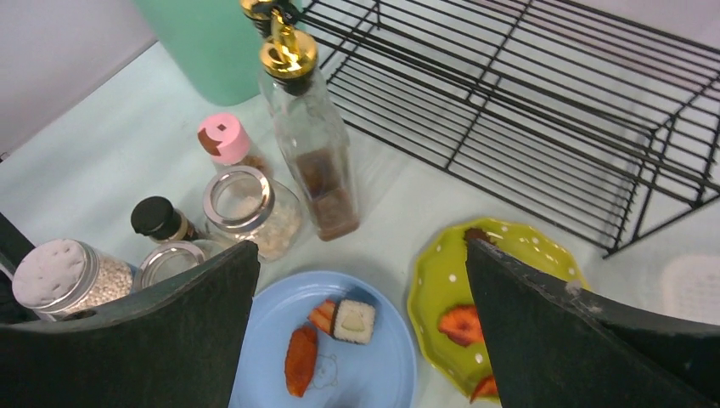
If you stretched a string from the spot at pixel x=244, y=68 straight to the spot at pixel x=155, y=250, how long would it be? about 27.2 centimeters
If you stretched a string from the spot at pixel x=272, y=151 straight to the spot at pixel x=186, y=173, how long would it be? about 11.9 centimeters
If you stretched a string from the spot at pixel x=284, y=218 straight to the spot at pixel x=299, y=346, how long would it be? about 13.4 centimeters
